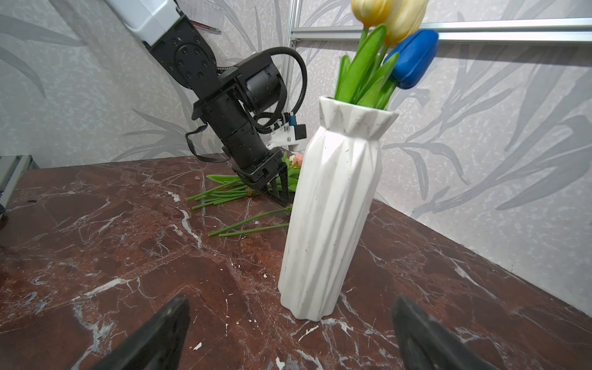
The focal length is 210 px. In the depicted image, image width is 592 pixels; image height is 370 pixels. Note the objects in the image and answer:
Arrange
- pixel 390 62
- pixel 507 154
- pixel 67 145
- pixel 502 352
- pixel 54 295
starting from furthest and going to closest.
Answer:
pixel 67 145
pixel 507 154
pixel 502 352
pixel 54 295
pixel 390 62

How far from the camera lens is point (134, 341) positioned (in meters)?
0.067

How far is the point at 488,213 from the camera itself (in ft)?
1.501

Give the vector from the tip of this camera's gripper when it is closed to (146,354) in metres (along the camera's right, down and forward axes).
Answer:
(-0.044, 0.000, -0.028)

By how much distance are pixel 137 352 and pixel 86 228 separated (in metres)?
0.390

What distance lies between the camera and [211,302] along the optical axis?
0.868 ft

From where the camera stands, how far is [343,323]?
0.876 ft

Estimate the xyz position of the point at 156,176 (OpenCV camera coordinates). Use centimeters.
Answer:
(-32.1, -2.3, 50.8)

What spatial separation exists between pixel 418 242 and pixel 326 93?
0.522 meters

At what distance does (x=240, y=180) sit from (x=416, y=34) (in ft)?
1.406

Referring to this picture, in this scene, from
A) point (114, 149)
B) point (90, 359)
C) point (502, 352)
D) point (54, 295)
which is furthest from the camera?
point (114, 149)

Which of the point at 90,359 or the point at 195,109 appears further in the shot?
the point at 195,109

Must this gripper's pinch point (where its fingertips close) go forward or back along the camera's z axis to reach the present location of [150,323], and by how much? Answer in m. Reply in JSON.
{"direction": "back", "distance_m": 0.020}

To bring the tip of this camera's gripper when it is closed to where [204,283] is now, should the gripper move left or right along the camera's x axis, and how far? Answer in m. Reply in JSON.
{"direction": "left", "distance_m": 0.113}

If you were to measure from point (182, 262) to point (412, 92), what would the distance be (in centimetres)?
61.9

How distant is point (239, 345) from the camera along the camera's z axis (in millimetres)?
228

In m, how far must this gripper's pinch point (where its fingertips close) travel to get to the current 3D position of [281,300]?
0.201

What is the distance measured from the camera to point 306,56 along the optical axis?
759mm

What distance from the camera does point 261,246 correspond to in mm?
362

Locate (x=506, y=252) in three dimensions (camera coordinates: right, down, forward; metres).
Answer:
(0.467, 0.133, 0.445)

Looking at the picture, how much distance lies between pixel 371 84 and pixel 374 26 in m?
0.045

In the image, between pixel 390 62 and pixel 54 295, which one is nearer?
pixel 390 62

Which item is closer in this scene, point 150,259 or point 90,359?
point 90,359

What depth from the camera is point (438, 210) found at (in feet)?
1.726

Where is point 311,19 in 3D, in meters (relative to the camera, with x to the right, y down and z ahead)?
(0.081, -0.539, 0.717)

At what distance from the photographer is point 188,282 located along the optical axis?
282 millimetres

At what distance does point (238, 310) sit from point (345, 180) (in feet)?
0.666
